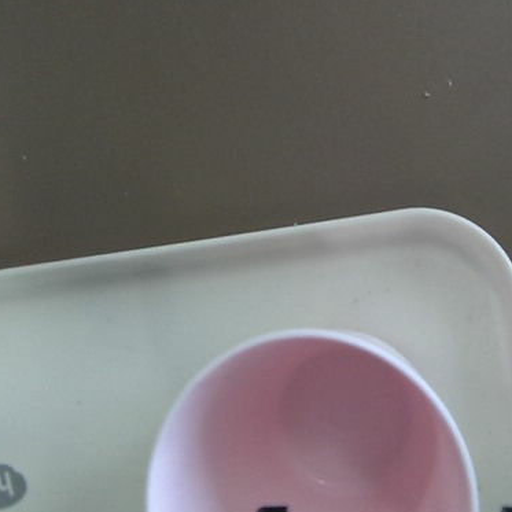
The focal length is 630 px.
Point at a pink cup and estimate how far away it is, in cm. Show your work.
Location: (312, 424)
Endpoints: (164, 425), (456, 425)
Size in the image = 456 - 164 = 292 px
Real size: about 9.9 cm
Depth = focal length * real size / size in the image = 630 * 9.9 / 292 = 21.4 cm
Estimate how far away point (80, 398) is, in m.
0.236
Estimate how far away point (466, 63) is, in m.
0.232
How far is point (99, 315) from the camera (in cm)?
23.8
